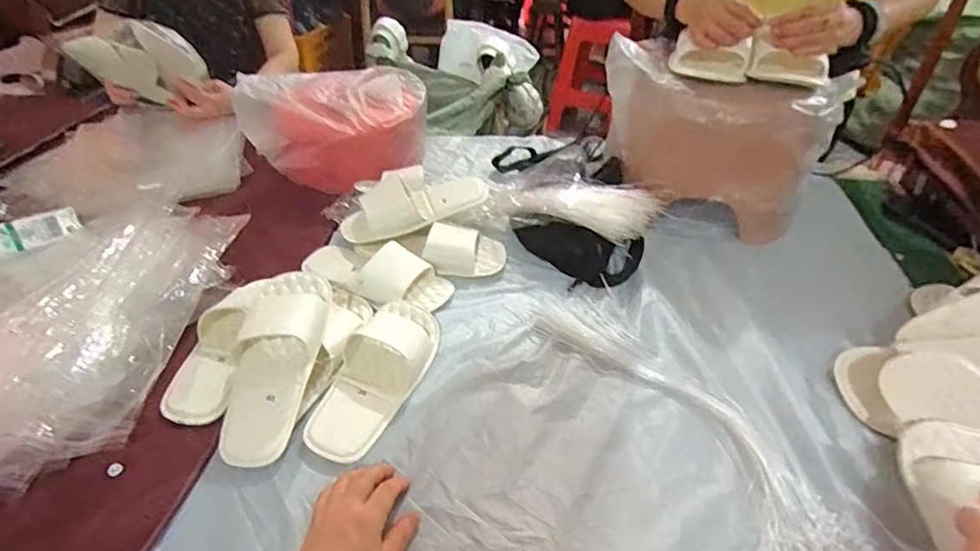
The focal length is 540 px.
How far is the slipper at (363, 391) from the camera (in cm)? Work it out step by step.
Edges: (418, 307), (321, 457)
Physical size across the line of sight ~ 21.6 cm
Apparent size = sqrt((418 - 321)**2 + (457 - 307)**2) = 179 px
Distance = focal length * physical size / apparent size = 540 * 21.6 / 179 = 65.2 cm
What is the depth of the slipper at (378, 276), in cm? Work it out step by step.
Edges: (326, 245), (443, 305)
Physical size across the line of sight ~ 18.7 cm
Apparent size = sqrt((443 - 326)**2 + (305 - 245)**2) = 131 px
Distance = focal length * physical size / apparent size = 540 * 18.7 / 131 = 77.1 cm
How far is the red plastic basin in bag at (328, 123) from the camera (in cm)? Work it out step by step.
Edges: (236, 118), (426, 108)
Physical size across the line of sight ~ 36.8 cm
Apparent size = sqrt((426 - 236)**2 + (118 - 108)**2) = 190 px
Distance = focal length * physical size / apparent size = 540 * 36.8 / 190 = 104.6 cm
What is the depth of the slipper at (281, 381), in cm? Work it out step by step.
Edges: (301, 273), (237, 467)
Physical size across the line of sight ~ 23.8 cm
Apparent size = sqrt((301 - 237)**2 + (467 - 273)**2) = 204 px
Distance = focal length * physical size / apparent size = 540 * 23.8 / 204 = 63.0 cm
